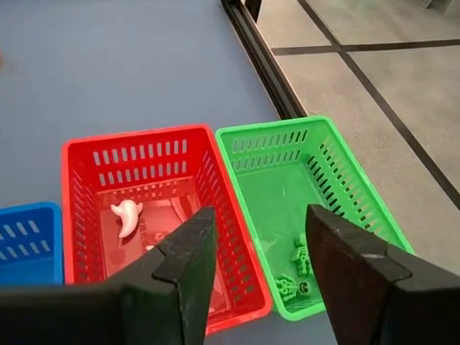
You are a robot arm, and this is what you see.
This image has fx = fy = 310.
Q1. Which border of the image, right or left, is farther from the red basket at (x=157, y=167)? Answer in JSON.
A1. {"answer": "right"}

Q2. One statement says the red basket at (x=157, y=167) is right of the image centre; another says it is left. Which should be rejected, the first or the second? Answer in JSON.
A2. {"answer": "the first"}

